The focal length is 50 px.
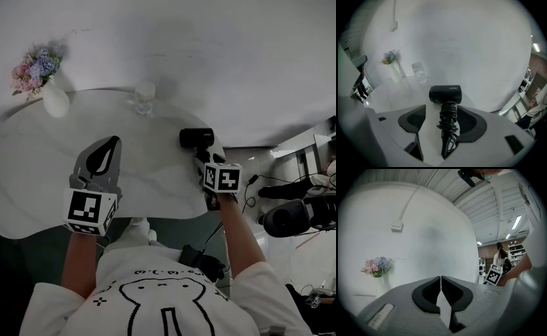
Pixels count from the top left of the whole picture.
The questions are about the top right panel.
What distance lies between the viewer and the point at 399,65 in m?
0.444

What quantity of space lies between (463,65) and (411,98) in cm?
44.6

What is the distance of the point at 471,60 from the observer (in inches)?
13.52

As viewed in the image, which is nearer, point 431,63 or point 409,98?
point 409,98

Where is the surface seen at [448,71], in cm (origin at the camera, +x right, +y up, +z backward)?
(5.3, 9.7, -41.9)

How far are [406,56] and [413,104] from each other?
1.462ft

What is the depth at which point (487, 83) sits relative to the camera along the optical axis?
0.418m

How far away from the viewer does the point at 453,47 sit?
0.310 m

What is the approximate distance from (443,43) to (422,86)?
34.8cm

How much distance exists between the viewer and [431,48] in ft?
1.092

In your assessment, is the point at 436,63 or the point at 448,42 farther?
the point at 436,63

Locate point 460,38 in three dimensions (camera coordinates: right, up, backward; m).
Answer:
(0.128, 0.311, -0.267)

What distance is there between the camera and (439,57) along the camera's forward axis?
0.365 meters

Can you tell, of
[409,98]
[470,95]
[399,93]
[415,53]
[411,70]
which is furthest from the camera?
[470,95]

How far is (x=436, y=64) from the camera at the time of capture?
0.399 m

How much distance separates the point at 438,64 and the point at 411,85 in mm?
276

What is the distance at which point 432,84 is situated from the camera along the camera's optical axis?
339mm

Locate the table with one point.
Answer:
(393, 97)
